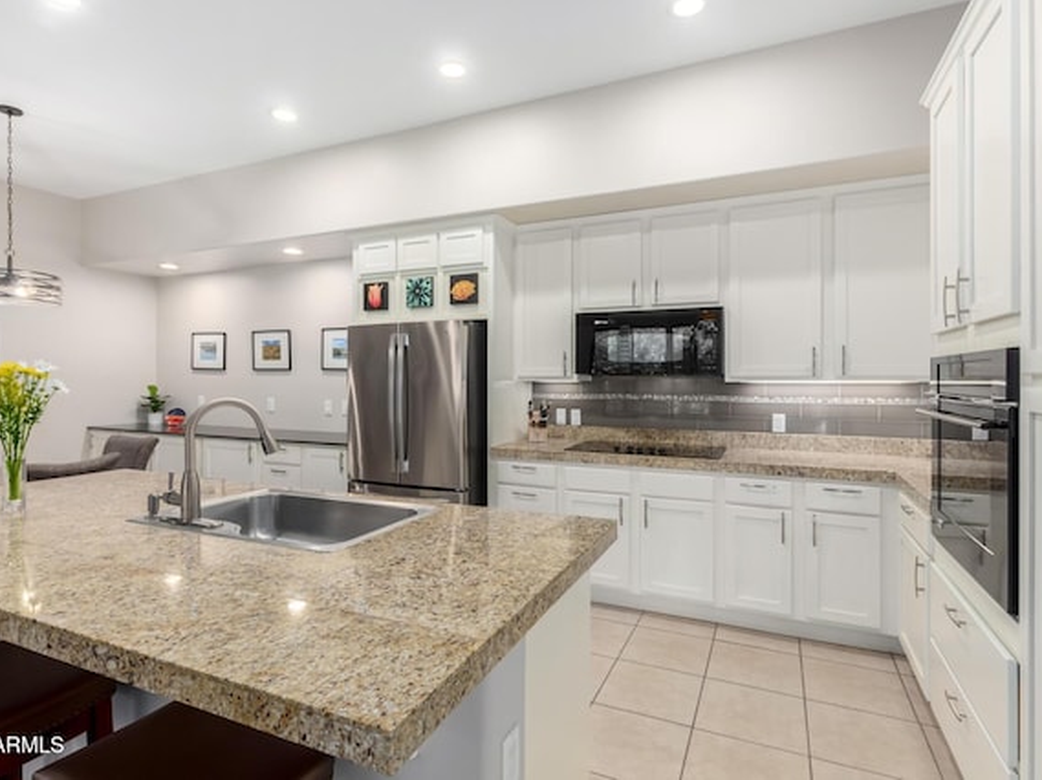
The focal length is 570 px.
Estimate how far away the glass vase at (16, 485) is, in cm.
175.0
